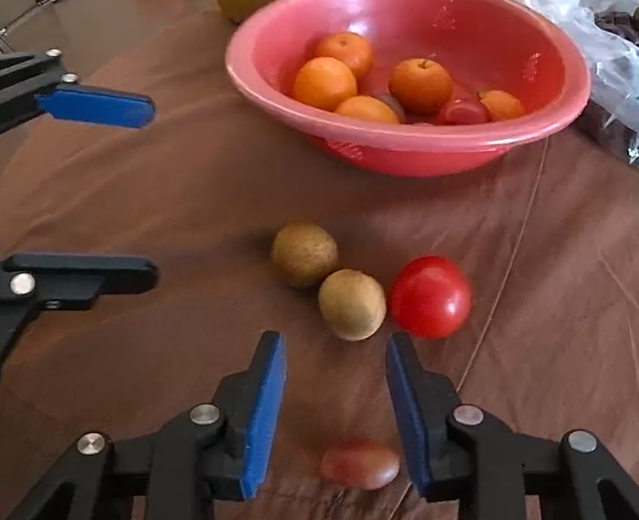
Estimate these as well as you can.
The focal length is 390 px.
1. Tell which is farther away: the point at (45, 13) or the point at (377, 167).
the point at (45, 13)
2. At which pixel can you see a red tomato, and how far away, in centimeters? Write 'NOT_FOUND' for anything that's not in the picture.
(429, 297), 13.0 cm
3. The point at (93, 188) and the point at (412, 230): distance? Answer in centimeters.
~19.9 cm
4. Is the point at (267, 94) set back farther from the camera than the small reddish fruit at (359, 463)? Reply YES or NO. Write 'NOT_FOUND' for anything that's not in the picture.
YES
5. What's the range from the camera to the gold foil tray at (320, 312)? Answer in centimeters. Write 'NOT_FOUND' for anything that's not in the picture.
NOT_FOUND
